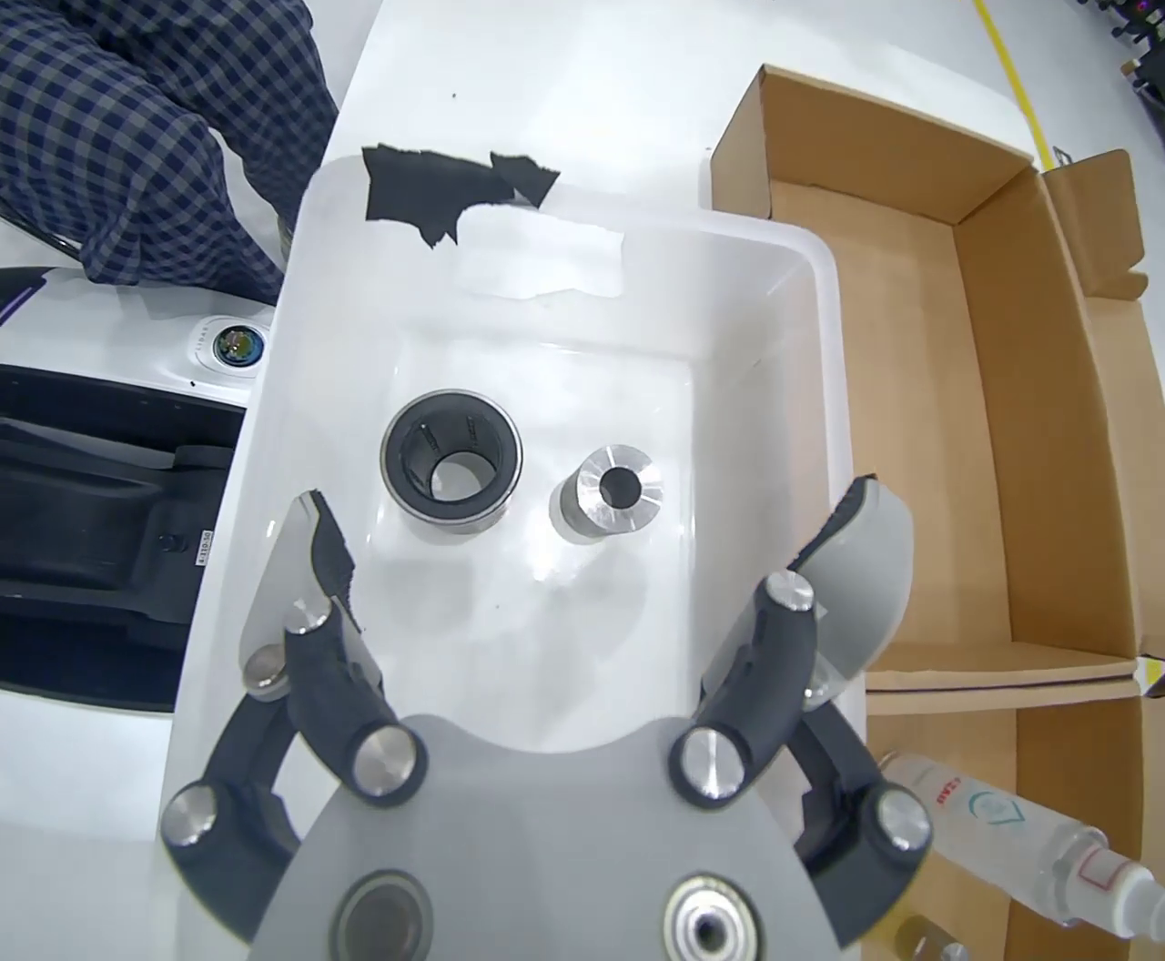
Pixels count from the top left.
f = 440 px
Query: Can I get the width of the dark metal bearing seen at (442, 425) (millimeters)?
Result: 51 mm
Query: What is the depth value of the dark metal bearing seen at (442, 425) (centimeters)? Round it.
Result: 18 cm
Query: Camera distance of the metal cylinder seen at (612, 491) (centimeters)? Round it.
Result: 19 cm
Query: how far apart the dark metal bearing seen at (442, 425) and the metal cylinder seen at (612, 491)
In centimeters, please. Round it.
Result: 8 cm
